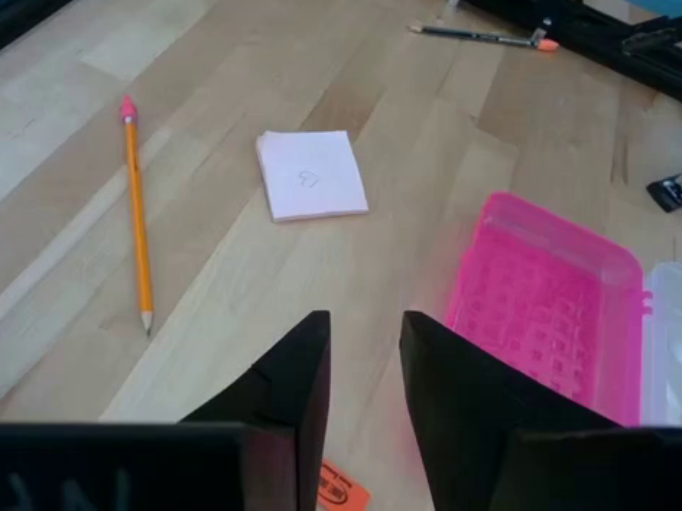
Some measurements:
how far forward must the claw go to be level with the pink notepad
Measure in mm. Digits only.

275

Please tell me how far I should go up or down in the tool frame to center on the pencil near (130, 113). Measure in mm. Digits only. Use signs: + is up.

+36

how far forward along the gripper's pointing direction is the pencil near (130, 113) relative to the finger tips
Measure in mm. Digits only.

285

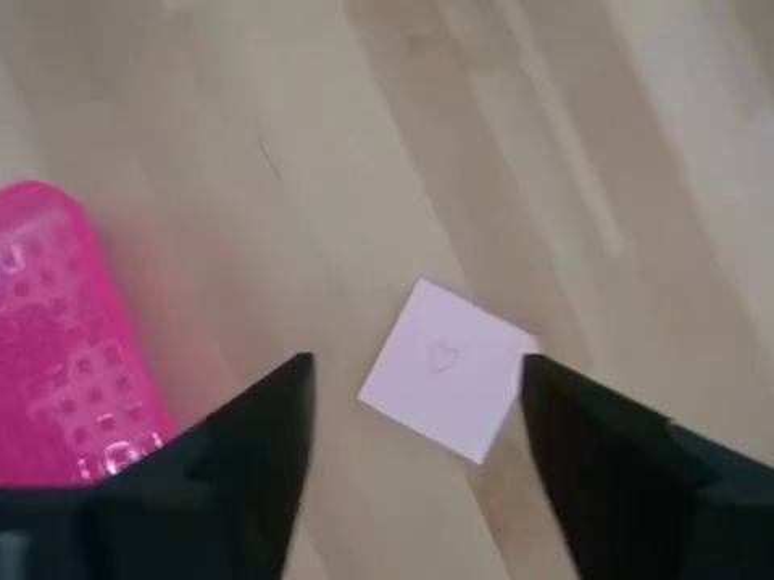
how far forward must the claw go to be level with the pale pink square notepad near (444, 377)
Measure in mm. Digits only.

157

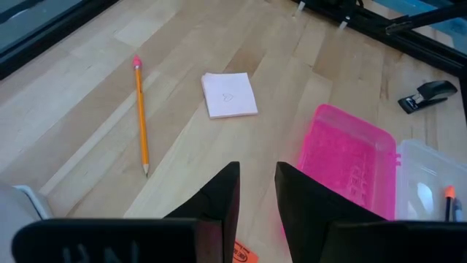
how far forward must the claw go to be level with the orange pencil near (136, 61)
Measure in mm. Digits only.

289

